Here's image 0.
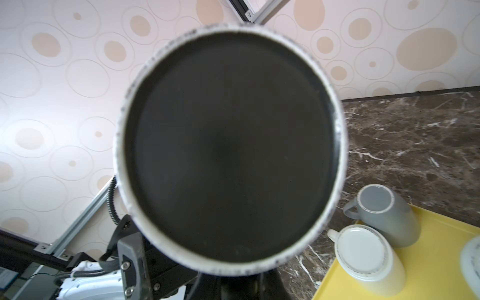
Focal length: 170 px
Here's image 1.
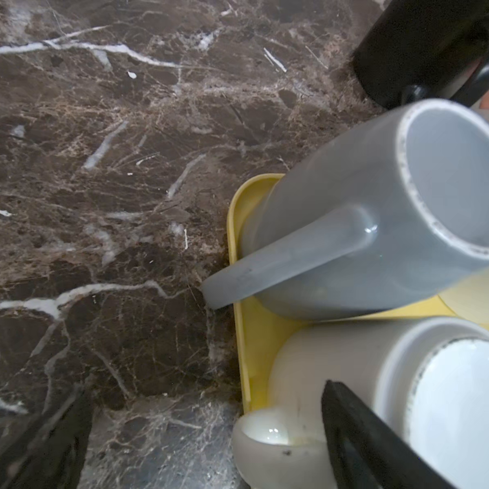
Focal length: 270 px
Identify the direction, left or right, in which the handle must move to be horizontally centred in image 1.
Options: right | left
left

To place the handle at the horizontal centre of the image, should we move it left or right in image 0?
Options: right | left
left

